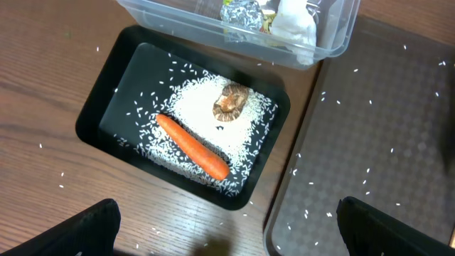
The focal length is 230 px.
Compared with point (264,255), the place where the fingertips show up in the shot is higher.
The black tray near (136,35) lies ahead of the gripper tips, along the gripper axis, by 32 cm.
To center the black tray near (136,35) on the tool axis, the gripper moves 15 cm left and 4 cm up.
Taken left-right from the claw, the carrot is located 4 cm left.
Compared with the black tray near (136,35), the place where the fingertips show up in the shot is lower.
